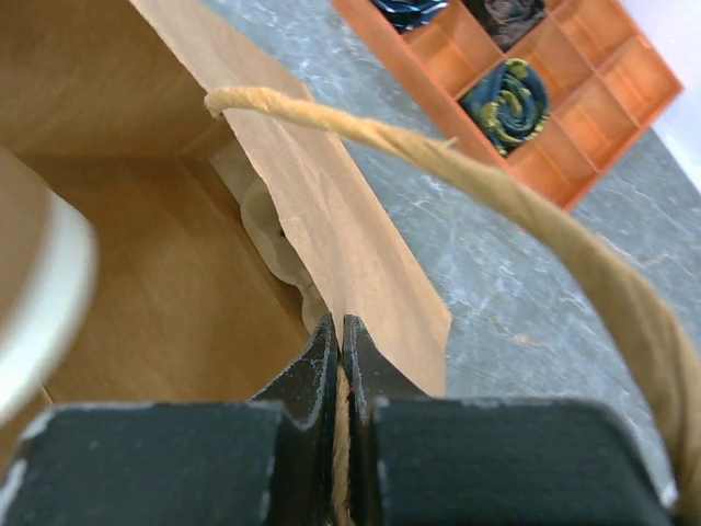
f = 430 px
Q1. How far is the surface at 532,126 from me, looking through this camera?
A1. about 17.8 inches

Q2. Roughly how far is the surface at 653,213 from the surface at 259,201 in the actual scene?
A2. about 20.0 inches

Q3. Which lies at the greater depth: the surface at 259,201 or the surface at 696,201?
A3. the surface at 696,201

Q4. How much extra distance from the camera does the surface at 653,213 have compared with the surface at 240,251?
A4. about 7.5 inches

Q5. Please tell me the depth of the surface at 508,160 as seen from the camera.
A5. about 19.7 inches

